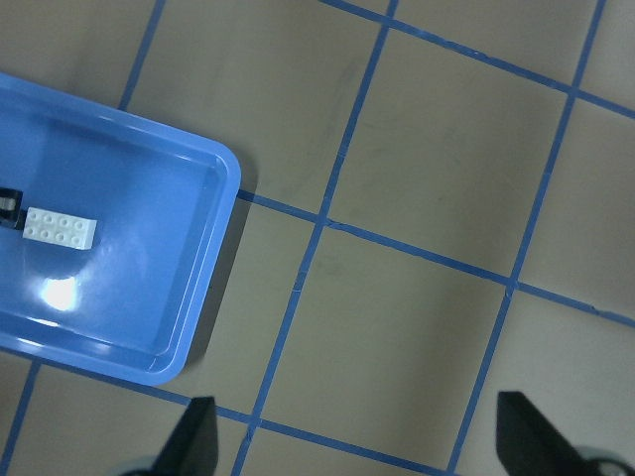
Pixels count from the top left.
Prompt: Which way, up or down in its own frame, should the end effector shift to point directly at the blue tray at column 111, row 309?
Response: You'd move down.

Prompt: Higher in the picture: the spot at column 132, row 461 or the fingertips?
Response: The fingertips are higher in the picture.

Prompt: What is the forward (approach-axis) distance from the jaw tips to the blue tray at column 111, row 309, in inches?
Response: 13.5 in.

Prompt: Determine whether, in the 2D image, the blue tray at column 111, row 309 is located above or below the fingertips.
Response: The blue tray at column 111, row 309 appears above the fingertips in the 2D image.

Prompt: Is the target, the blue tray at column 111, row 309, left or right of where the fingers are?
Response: That's left.

